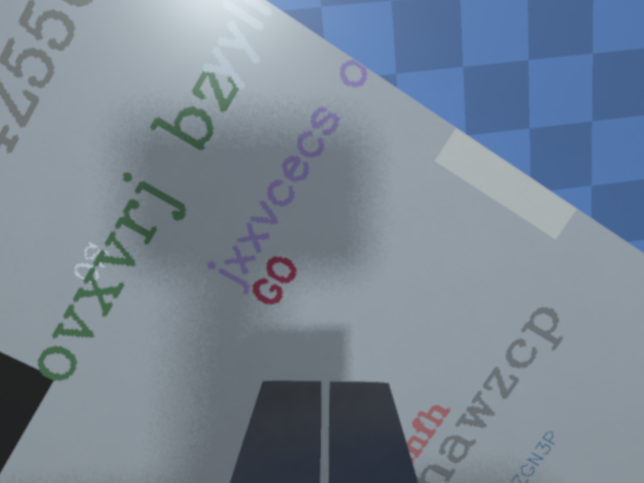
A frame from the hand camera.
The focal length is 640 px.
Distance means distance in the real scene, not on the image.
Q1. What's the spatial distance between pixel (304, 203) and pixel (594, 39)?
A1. That's roughly 0.075 metres.

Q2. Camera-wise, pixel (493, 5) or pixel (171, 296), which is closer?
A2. pixel (171, 296)

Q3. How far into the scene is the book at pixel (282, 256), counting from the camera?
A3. 0.109 metres or so.

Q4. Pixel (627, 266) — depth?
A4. About 0.118 metres from the camera.

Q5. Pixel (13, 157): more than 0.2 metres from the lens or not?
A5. No

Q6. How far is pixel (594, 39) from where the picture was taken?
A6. I'd say 0.133 metres.

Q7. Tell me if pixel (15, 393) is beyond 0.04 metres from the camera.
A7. Yes

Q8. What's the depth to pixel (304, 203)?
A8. Around 0.107 metres.

